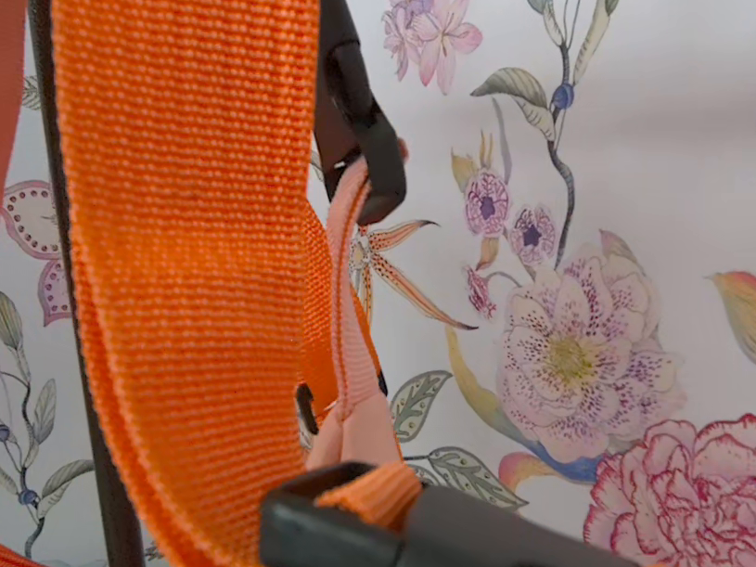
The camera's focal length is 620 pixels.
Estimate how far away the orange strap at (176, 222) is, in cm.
7.5
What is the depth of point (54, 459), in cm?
51.9
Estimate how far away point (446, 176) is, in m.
0.40
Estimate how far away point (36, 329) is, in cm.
49.9
